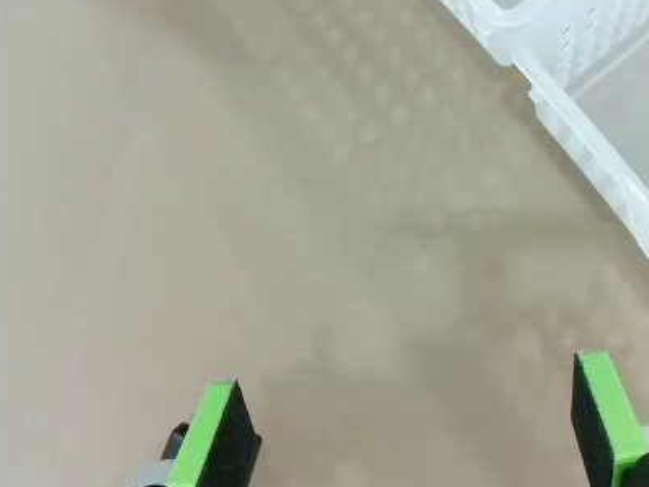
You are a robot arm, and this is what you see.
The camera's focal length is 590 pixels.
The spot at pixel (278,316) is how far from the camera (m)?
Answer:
about 0.261 metres
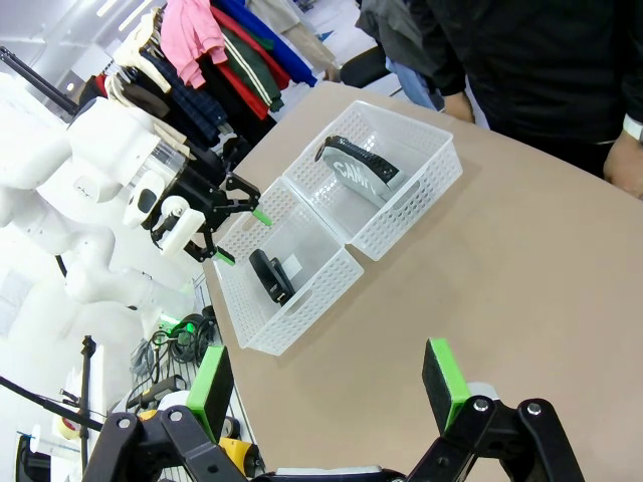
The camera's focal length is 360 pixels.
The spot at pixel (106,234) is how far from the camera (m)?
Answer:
about 0.909 metres
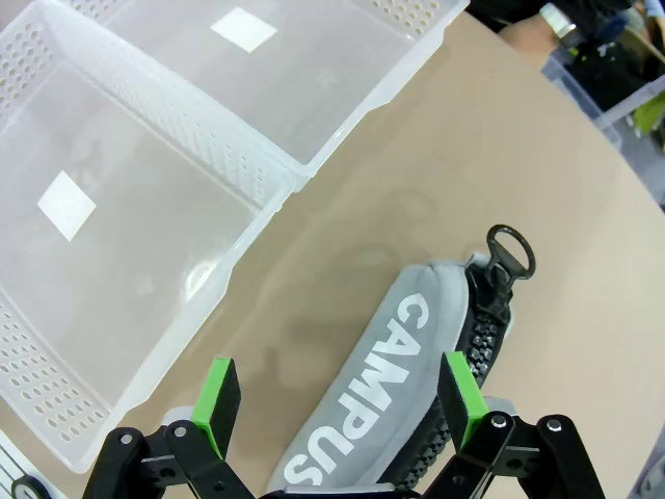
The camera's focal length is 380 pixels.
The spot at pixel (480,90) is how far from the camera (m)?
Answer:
about 0.312 metres
